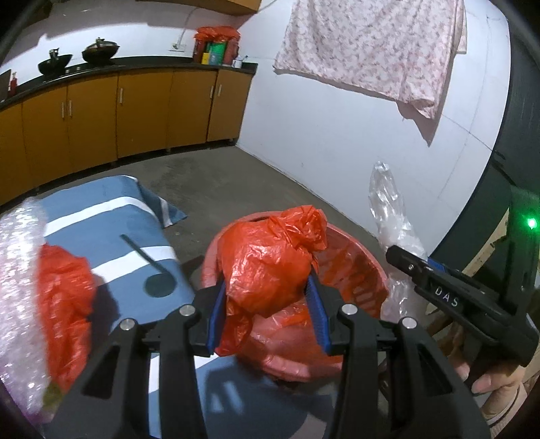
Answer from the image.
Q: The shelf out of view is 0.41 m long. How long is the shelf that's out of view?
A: 0.41 m
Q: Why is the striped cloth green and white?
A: The striped cloth is blue and white, not green and white.
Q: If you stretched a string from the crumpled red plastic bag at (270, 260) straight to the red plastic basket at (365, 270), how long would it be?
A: 27.9 cm
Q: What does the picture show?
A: A robot gripper holds a crumpled red plastic bag in front of a red basket, with a blue-and-white striped cloth on the left, a hand holding a black device on the right, and wooden cabinets behind.
